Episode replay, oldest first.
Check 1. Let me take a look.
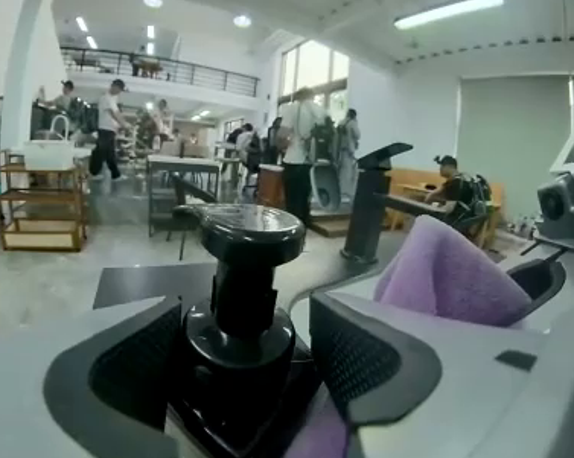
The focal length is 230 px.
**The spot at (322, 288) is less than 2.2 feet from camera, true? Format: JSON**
{"answer": true}

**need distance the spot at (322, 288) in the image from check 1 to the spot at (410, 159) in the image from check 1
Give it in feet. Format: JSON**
{"answer_ft": 14.2}

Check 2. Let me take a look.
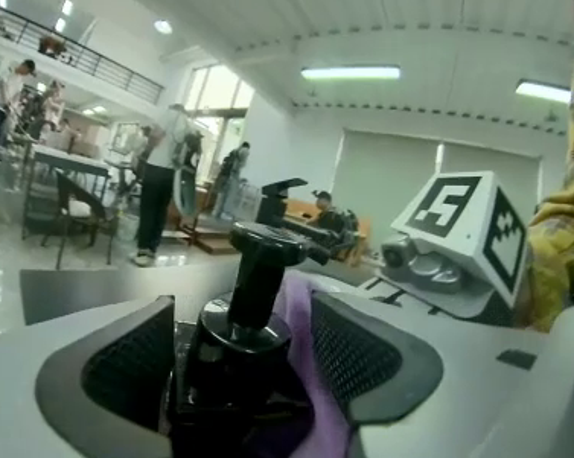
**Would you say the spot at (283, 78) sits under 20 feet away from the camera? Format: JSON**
{"answer": true}

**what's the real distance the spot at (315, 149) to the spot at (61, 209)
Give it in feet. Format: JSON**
{"answer_ft": 13.6}

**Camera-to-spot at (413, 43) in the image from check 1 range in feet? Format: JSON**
{"answer_ft": 7.6}

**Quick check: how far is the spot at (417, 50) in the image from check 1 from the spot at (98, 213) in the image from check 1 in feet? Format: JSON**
{"answer_ft": 16.8}

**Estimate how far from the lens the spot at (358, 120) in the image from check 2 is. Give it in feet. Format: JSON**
{"answer_ft": 13.0}

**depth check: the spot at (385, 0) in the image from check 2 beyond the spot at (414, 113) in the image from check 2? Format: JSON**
{"answer": false}

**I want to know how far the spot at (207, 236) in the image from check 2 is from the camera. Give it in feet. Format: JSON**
{"answer_ft": 10.4}

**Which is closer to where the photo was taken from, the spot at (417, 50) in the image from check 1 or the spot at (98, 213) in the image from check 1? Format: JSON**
{"answer": "spot at (98, 213) in the image from check 1"}

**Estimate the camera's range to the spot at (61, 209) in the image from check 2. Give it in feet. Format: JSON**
{"answer_ft": 3.9}

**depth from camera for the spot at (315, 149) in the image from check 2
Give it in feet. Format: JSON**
{"answer_ft": 14.4}

